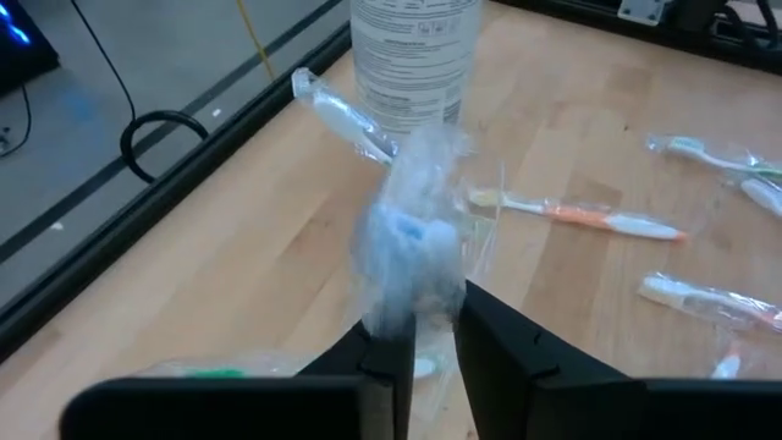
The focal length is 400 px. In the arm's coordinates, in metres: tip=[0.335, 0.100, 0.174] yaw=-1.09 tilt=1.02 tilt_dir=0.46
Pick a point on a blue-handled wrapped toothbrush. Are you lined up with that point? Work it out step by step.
Blue-handled wrapped toothbrush: pixel (409, 262)
Going straight down, the gripper lands at: (430, 292)
Error right in the picture ~ -0.008 m
Error up in the picture ~ -0.006 m (measured in the arm's xy plane; from this camera angle, the point appears above the landing spot)
Picture right, in the arm's axes = (cos(yaw), sin(yaw)) = (cos(-1.09), sin(-1.09)) = (0.462, -0.887)
Picture up, in the arm's axes = (-sin(yaw), cos(yaw)) = (0.887, 0.462)
Move = error right * picture right + error up * picture up = -0.008 * (0.462, -0.887) + (-0.006) * (0.887, 0.462) = (-0.009, 0.004) m
New position = tip + move = (0.335, 0.100) + (-0.009, 0.004) = (0.326, 0.104) m
Distance to move = sqrt((-0.009)**2 + 0.004**2) = 0.010 m
Lined up (within 0.02 m)? 0.010 < 0.02, so yes
